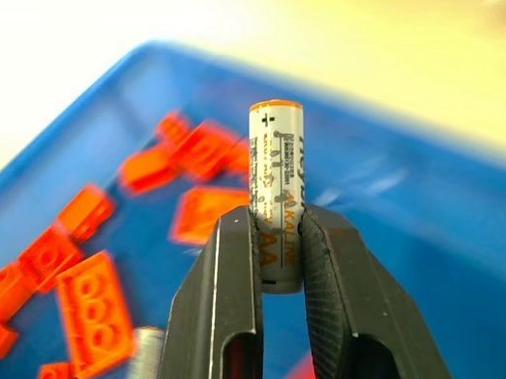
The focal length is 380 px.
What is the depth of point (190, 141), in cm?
23.2
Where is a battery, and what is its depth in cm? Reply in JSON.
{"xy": [276, 121], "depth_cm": 9.5}
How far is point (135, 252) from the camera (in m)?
0.22
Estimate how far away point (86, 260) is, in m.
0.22
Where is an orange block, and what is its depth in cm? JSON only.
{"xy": [93, 305], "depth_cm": 20.5}
